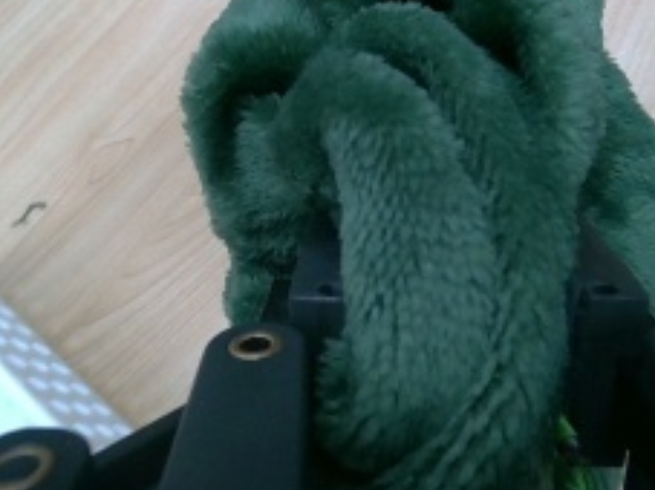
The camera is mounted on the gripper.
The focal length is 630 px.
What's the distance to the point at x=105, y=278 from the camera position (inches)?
About 12.5 in
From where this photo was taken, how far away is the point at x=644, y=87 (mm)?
About 289 mm
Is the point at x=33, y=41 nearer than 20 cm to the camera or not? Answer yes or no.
No
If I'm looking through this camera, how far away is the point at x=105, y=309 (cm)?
About 31.2 cm
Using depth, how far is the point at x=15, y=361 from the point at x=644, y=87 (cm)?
About 30.0 cm
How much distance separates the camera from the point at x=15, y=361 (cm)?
About 24.9 cm
